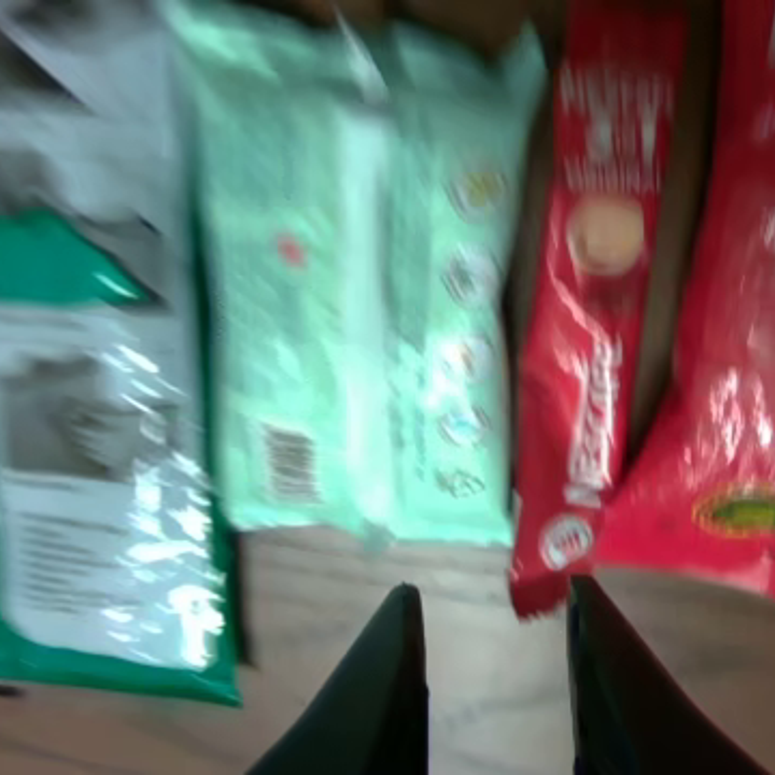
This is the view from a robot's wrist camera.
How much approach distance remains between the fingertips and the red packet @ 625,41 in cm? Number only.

9.8

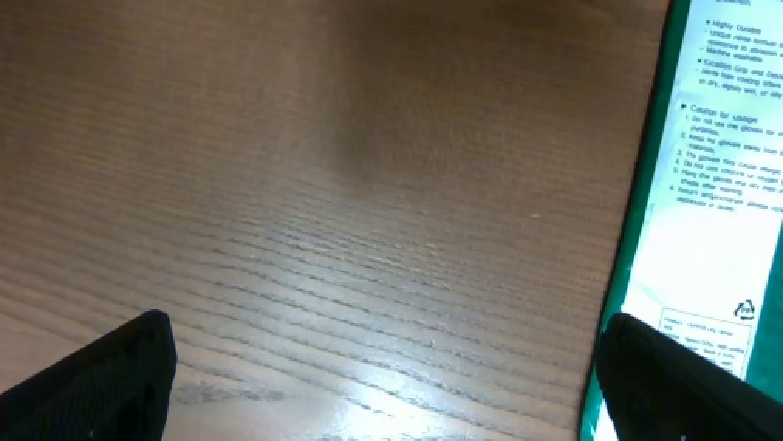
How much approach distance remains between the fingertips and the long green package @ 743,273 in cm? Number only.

8.2

